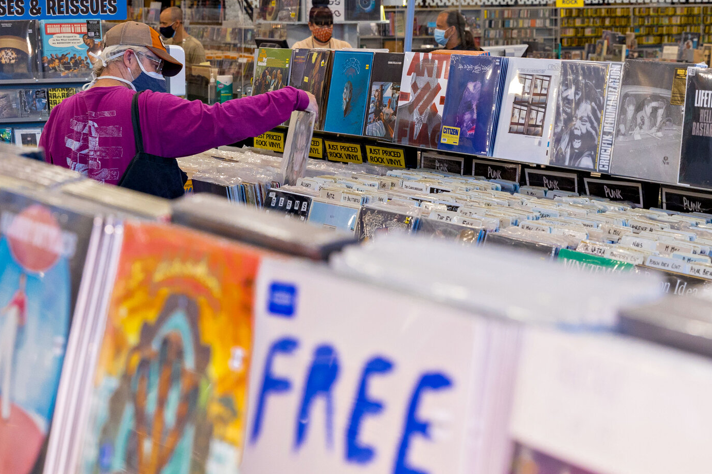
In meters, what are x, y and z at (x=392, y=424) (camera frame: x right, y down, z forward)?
(0.03, 0.16, 1.04)

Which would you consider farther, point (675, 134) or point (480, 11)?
point (480, 11)

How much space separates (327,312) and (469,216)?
203cm

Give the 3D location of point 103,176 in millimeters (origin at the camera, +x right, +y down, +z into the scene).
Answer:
(-790, -190, 3854)

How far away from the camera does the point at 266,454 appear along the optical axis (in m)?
1.18

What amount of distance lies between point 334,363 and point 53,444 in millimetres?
556

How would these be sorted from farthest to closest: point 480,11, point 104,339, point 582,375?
point 480,11, point 104,339, point 582,375

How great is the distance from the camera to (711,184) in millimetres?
3404

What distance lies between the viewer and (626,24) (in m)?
14.9

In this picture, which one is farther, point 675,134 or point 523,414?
point 675,134

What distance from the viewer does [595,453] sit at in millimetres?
868

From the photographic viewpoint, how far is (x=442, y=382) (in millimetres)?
980

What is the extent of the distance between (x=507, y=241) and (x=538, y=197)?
931 mm

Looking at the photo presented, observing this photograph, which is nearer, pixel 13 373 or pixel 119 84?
pixel 13 373

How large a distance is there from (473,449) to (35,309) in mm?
814

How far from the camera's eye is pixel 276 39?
9803 millimetres

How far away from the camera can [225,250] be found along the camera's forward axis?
4.16 feet

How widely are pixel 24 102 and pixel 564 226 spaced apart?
371cm

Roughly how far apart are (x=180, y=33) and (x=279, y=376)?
8699 mm

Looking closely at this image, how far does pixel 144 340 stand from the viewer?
1.39 metres

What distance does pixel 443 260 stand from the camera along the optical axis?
1.11 m

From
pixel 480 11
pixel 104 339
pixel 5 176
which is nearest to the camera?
pixel 104 339

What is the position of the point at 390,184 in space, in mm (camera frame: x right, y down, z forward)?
(110, -169, 3873)
